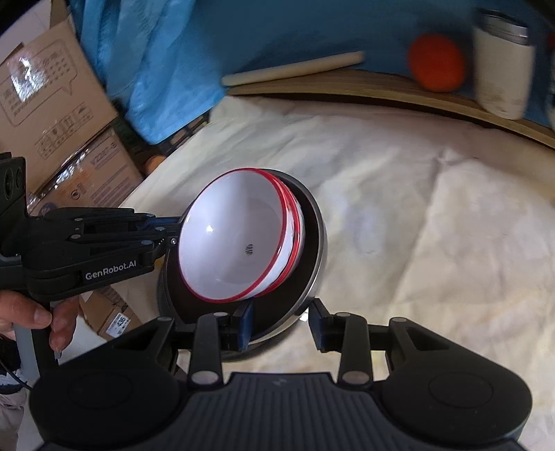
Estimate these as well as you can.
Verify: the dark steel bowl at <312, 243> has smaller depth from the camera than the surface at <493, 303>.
yes
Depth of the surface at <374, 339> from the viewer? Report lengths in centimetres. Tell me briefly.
The scene depth at the surface at <374, 339> is 8.6cm.
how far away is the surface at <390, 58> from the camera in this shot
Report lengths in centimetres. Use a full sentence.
Along the camera's viewing axis, the surface at <390, 58> is 26.0cm out.
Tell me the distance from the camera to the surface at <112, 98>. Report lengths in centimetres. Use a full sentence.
In this image, the depth of the surface at <112, 98> is roughly 26.3cm.
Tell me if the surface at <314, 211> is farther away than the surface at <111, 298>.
no
